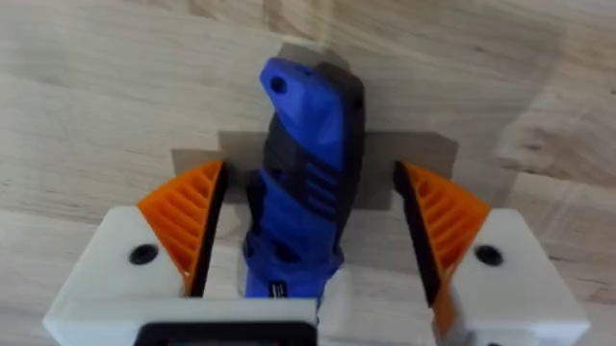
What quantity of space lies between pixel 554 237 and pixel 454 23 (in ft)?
0.508

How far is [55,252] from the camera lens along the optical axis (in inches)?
9.26

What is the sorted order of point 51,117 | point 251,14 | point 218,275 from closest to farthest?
1. point 251,14
2. point 51,117
3. point 218,275

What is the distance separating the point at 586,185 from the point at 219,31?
8.70 inches

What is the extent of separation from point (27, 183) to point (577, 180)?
323mm

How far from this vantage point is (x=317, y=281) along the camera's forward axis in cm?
20.3

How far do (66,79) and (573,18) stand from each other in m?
0.246

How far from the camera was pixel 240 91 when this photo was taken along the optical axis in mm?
181

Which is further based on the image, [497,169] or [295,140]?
[497,169]

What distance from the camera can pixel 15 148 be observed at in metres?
0.198

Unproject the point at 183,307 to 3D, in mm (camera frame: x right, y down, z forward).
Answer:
(-42, 45, 113)

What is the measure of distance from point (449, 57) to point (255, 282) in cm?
16.2

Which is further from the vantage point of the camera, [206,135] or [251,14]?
[206,135]

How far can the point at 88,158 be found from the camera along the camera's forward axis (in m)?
0.201

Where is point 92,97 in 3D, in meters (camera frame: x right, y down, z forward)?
(-0.114, -0.037, 0.183)

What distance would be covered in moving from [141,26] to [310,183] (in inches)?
4.31

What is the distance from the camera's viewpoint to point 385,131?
190 millimetres

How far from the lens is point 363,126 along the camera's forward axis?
0.180 meters

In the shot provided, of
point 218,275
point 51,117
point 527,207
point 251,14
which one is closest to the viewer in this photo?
point 251,14

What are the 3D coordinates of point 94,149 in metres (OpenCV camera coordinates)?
(-0.122, -0.011, 0.198)

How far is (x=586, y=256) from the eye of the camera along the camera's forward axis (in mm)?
231

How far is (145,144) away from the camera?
0.642 feet

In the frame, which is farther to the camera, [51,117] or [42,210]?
[42,210]
